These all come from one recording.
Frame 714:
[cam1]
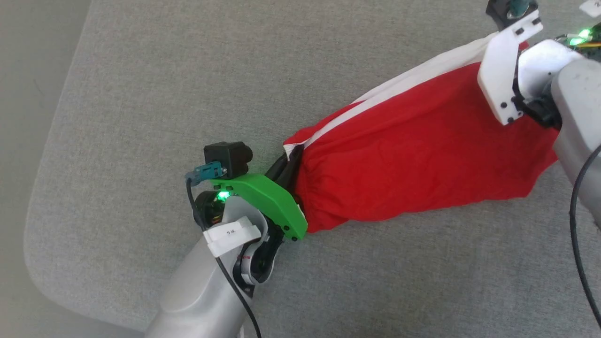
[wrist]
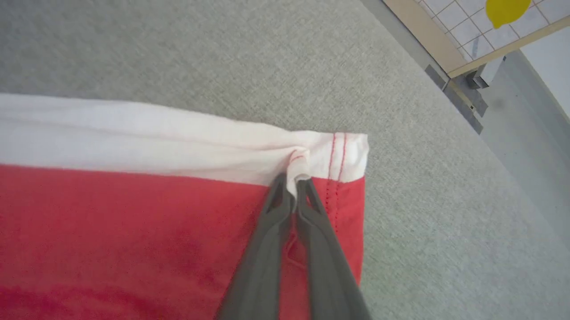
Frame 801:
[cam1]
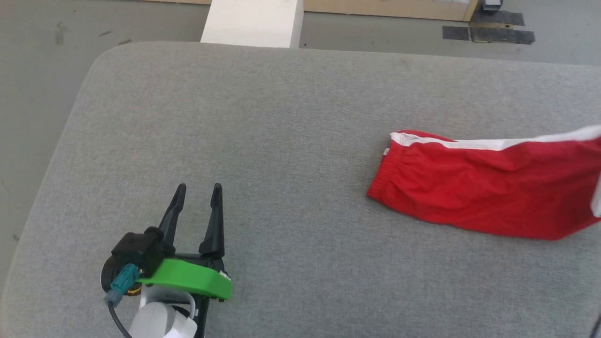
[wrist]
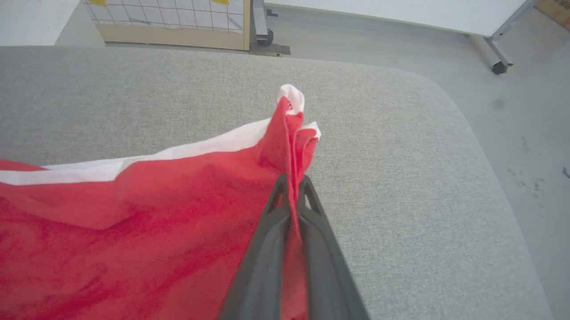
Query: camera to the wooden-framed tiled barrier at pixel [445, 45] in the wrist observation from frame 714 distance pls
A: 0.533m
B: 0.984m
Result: A: 0.533m
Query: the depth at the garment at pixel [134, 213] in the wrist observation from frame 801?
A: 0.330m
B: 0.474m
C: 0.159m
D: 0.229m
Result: C: 0.159m
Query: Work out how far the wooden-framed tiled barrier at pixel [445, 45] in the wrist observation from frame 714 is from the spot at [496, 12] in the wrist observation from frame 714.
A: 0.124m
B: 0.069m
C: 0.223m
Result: A: 0.124m
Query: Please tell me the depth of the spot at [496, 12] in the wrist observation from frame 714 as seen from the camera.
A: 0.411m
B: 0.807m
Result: A: 0.411m
